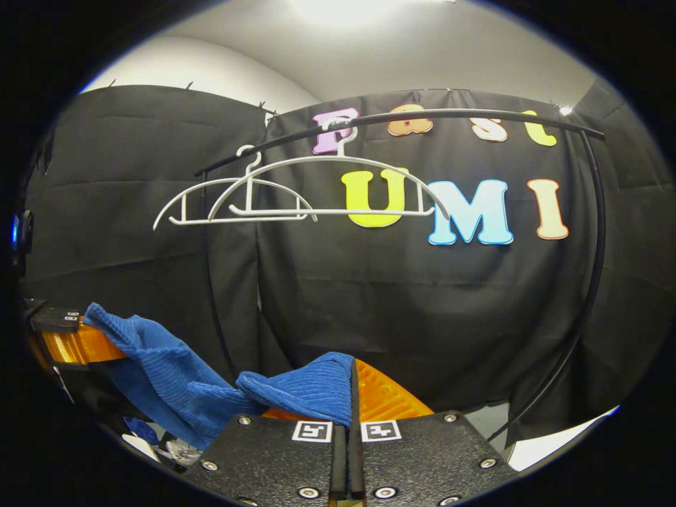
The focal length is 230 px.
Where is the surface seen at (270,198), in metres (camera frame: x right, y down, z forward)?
(-0.353, -0.325, 1.102)

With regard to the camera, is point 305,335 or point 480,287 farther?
point 305,335

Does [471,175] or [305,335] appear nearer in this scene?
[471,175]

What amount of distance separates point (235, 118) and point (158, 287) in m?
1.022

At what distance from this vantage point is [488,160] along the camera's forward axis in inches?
28.58

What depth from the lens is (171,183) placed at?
698mm

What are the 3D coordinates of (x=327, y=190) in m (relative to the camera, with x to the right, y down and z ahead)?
(-0.051, -0.345, 1.051)

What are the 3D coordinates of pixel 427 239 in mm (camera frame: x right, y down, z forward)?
(348, -62, 827)

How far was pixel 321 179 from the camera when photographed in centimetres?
105.8

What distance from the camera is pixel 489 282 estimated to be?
0.707 metres

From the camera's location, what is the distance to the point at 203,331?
2.616 feet

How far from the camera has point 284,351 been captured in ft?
3.537

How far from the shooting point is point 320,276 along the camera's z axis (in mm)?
1004

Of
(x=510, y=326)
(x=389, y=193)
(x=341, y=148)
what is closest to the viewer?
(x=341, y=148)

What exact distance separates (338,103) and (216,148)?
71.1cm

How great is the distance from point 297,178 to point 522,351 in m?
1.446

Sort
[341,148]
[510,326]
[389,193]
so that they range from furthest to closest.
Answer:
[389,193], [510,326], [341,148]

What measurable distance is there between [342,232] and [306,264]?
0.239 metres

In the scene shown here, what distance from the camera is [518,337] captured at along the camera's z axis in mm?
658

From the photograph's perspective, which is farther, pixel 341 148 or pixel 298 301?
pixel 298 301

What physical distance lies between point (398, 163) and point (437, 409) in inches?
53.01

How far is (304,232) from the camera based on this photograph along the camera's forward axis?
1028mm

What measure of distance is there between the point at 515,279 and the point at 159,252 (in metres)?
1.365
